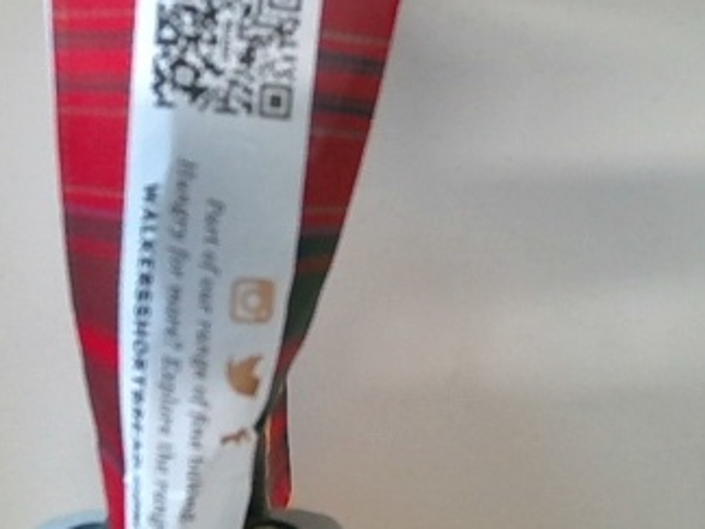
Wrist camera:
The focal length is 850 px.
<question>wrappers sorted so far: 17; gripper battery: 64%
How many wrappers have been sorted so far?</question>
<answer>So far, 17 wrappers have been sorted.</answer>
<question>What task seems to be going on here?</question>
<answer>The gripper seems to be holding up a tartan food wrapper.</answer>
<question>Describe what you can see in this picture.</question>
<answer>A red tartan wrapper with a white printed strip down its middle is seen up close against a plain, pale background. The strip carries part of a QR code, orange social media icons and some sideways text. Grey rounded shapes, probably part of the gripper, show at the bottom edge.</answer>
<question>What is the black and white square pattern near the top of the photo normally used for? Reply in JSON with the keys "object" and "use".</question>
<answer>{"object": "QR code", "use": "scanned with a phone or other camera to open a link or read information"}</answer>
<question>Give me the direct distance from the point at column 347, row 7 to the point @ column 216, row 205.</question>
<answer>2.4 cm</answer>
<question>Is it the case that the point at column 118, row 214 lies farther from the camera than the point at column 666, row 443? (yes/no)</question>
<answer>No</answer>
